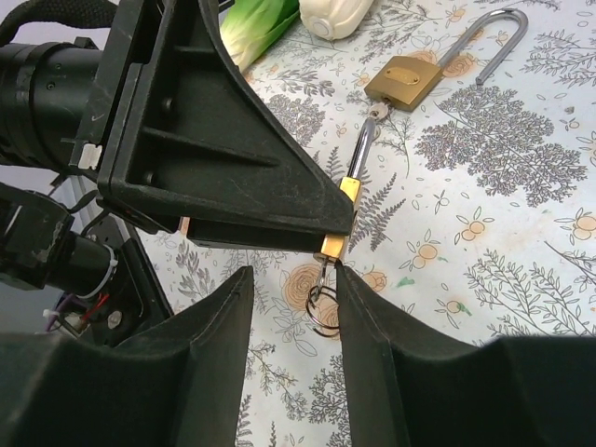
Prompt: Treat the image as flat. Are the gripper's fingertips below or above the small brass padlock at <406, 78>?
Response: Below.

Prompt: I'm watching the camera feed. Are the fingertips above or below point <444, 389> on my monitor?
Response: Above.

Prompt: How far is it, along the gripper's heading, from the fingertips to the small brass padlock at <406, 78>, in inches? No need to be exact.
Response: 9 in.

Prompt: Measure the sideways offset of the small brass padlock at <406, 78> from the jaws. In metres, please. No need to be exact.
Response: 0.10 m to the right.

